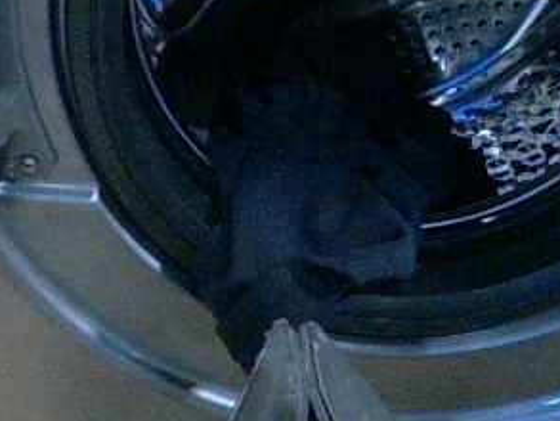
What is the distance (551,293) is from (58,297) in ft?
0.987

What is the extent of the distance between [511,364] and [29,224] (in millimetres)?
310

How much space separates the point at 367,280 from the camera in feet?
1.406

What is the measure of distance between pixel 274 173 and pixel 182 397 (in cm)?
15.9

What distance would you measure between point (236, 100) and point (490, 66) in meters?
0.306

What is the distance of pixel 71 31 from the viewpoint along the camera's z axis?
36.4 centimetres

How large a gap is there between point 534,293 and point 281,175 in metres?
0.171

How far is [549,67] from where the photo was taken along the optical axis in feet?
2.540

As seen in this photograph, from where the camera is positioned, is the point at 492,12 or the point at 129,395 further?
the point at 492,12

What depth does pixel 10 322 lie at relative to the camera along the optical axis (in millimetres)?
461

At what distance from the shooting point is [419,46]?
800 millimetres

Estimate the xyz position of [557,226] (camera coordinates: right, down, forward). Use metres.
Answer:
(0.173, 0.010, 0.497)

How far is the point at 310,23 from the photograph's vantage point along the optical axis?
802 mm

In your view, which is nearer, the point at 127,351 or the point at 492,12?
the point at 127,351

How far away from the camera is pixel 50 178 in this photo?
0.411 metres

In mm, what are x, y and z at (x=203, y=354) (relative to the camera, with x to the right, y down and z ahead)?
(-50, 93, 490)

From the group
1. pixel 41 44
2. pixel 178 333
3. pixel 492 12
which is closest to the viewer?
pixel 41 44

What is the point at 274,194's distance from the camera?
468 millimetres

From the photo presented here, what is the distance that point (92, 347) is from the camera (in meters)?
0.473

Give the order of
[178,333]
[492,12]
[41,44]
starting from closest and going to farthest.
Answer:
[41,44]
[178,333]
[492,12]

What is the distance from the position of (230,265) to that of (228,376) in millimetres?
106

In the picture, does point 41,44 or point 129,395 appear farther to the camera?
point 129,395

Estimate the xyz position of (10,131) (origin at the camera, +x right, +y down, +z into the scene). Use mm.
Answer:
(-139, -41, 383)
